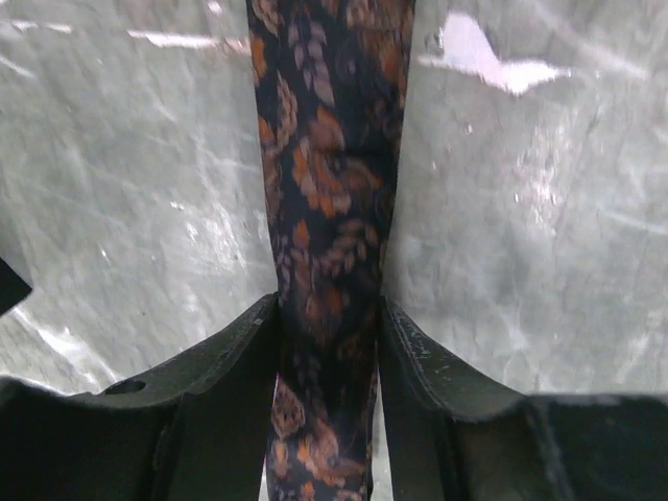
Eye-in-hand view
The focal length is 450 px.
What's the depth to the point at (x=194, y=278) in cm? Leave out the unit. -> 15.7
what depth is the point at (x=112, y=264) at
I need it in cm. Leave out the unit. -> 15.9
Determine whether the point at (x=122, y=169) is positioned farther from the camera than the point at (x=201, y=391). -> yes
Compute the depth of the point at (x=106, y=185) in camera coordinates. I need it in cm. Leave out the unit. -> 14.5
